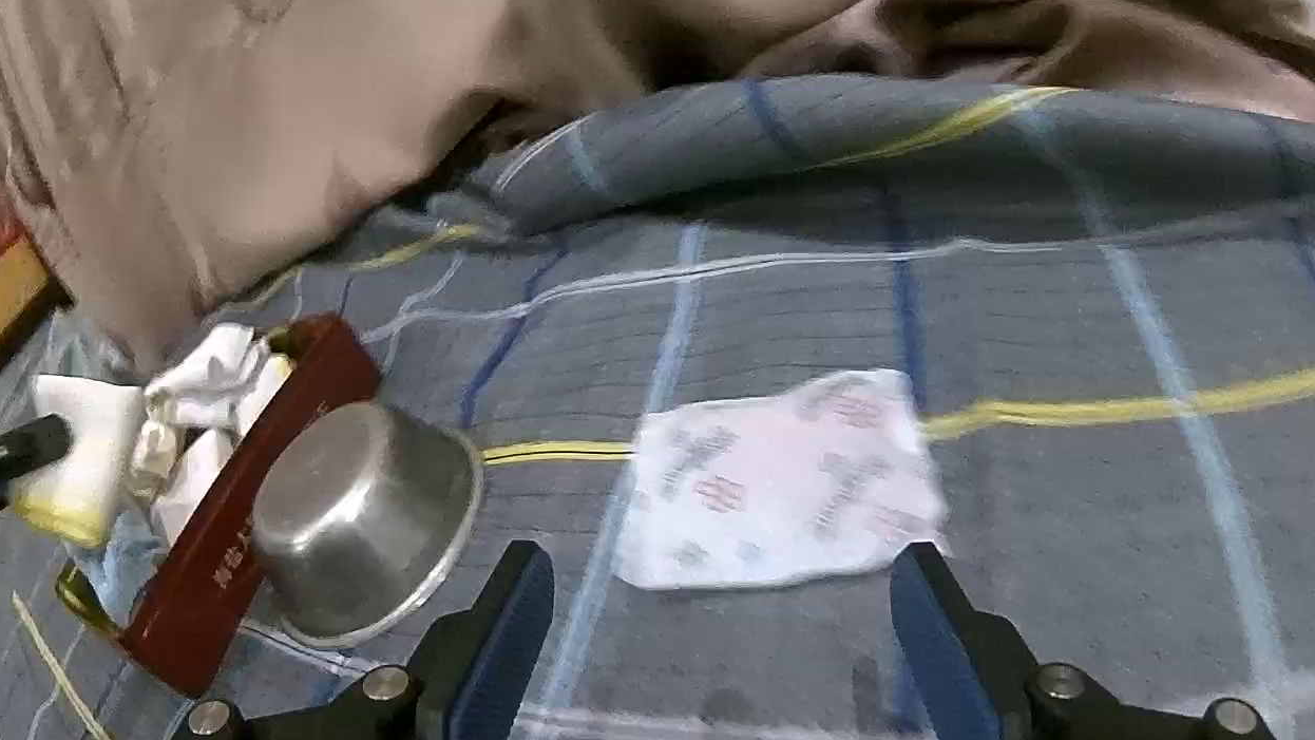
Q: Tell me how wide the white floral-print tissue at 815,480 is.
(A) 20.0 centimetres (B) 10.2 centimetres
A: B
